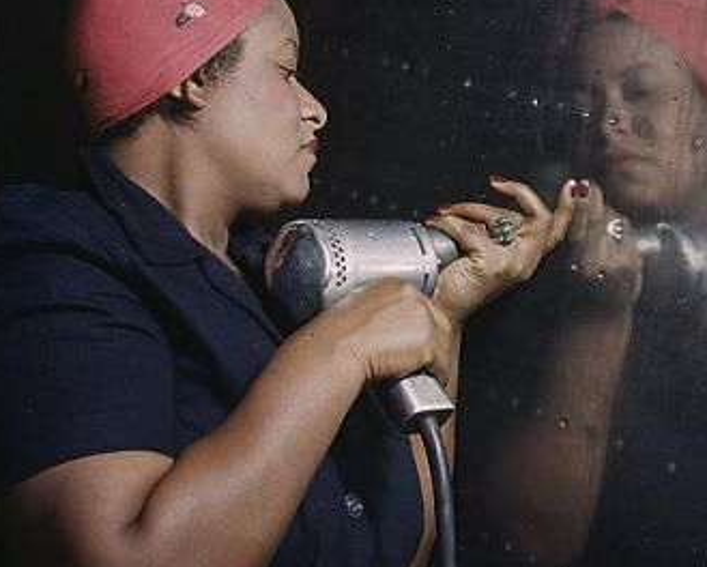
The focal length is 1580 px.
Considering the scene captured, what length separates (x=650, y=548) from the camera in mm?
1767

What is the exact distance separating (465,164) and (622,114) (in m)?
0.25

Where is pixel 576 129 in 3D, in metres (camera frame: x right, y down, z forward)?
(0.25, -0.17, 1.77)

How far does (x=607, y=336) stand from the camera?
178 cm

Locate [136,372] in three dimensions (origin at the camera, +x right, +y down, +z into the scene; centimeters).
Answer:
(-22, 9, 159)

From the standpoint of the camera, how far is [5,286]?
1663 mm

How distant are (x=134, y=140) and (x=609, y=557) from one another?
2.36 ft

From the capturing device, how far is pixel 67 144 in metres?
2.57

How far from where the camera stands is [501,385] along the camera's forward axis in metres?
1.92

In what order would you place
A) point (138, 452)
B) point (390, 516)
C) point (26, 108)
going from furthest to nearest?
point (26, 108)
point (390, 516)
point (138, 452)

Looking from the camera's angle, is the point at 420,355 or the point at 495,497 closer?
the point at 420,355

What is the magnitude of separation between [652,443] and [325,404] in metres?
0.40

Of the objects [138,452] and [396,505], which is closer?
[138,452]

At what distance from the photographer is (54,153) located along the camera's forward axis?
261cm

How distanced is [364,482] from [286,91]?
0.45 metres

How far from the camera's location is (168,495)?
151 cm

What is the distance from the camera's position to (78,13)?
5.82ft

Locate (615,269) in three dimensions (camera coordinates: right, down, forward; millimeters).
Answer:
(292, -16, 1765)

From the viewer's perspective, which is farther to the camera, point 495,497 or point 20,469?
point 495,497

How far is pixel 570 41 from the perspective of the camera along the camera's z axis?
1758mm

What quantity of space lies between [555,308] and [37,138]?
116 cm

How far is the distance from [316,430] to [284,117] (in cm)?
39

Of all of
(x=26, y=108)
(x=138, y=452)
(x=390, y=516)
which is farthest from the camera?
(x=26, y=108)
